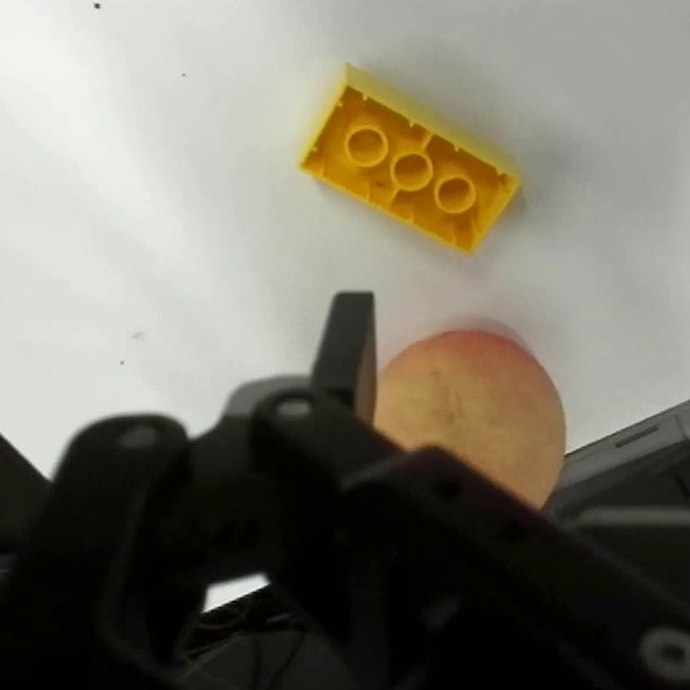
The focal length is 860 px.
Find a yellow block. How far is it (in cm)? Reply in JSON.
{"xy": [390, 153], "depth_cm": 28.0}
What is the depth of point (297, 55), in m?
0.280
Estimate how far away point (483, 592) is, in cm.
7.8
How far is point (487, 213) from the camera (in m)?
0.292
